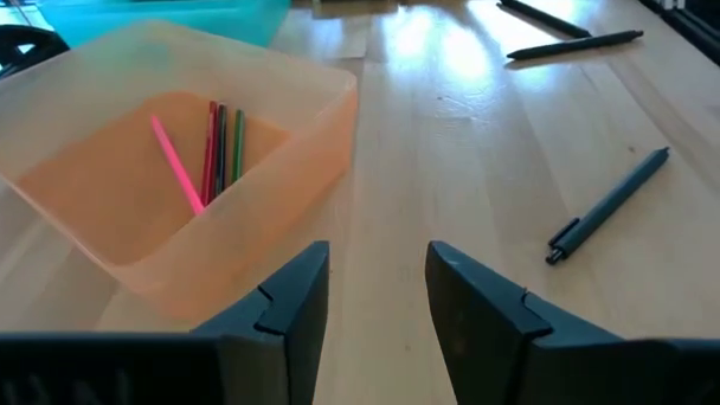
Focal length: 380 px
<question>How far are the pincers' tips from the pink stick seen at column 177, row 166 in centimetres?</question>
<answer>24.9</answer>
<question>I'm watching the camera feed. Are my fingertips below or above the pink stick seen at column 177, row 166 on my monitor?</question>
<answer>below</answer>
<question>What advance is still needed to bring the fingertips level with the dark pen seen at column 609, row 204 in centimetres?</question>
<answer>12.9</answer>
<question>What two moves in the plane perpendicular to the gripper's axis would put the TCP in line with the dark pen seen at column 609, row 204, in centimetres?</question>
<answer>15.7 right, 3.2 down</answer>
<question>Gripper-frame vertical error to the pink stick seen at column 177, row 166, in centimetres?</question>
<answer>2.7 down</answer>
